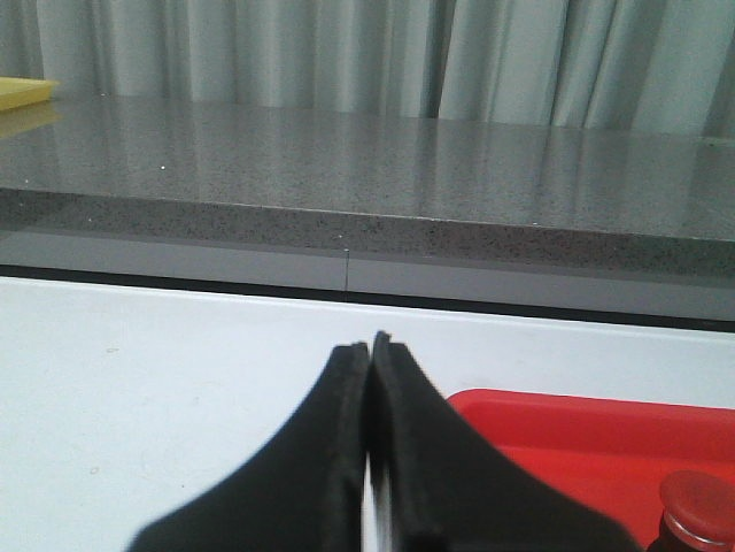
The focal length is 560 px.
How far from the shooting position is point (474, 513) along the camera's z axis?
0.063 meters

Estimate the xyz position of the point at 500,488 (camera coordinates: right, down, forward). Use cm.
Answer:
(1.6, 2.9, 6.8)

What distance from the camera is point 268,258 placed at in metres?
0.571

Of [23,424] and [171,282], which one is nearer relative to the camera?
[23,424]

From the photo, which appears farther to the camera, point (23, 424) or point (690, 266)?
point (690, 266)

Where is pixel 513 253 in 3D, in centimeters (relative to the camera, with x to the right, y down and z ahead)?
(13.9, 0.3, 54.0)

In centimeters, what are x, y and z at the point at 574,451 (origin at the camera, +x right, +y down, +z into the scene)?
(14.0, 13.6, 38.6)

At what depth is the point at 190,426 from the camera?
0.394 meters

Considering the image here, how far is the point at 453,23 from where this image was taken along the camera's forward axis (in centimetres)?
104.8

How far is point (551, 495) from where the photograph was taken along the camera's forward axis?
2.62 inches

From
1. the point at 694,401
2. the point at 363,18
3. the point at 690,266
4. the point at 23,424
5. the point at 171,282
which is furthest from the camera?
the point at 363,18

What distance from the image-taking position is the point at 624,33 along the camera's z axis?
3.394 ft

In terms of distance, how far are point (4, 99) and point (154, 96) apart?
1.000 feet

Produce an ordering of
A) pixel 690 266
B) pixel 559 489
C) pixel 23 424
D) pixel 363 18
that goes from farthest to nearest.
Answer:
1. pixel 363 18
2. pixel 690 266
3. pixel 23 424
4. pixel 559 489

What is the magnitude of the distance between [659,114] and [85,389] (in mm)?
1115

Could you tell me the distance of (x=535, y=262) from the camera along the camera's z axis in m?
0.543

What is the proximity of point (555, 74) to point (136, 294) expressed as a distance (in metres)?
0.860

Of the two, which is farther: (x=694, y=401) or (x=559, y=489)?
(x=694, y=401)

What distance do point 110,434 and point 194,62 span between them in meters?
0.891

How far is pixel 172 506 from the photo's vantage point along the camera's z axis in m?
0.326

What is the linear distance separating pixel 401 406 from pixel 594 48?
1.114 meters

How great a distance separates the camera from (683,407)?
0.390 m

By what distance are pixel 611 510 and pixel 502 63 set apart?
2.968 ft
